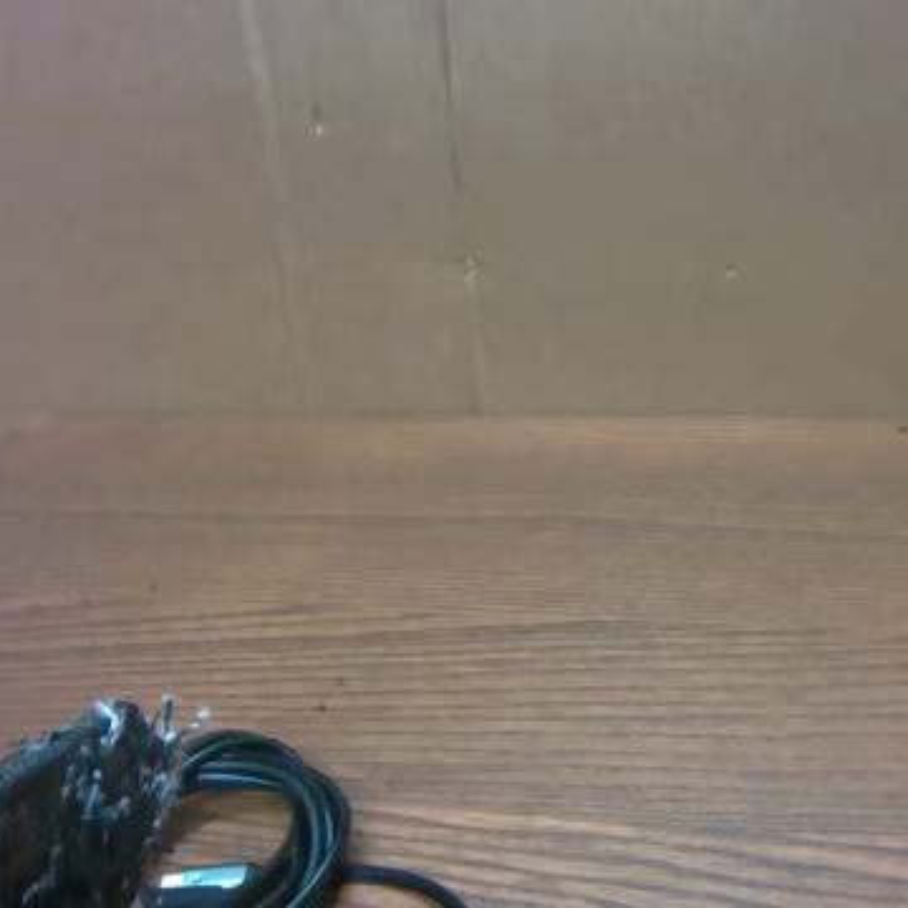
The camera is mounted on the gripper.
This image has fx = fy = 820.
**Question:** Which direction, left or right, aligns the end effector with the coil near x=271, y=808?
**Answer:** left

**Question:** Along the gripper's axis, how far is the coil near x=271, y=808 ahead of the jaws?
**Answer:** 0.156 m

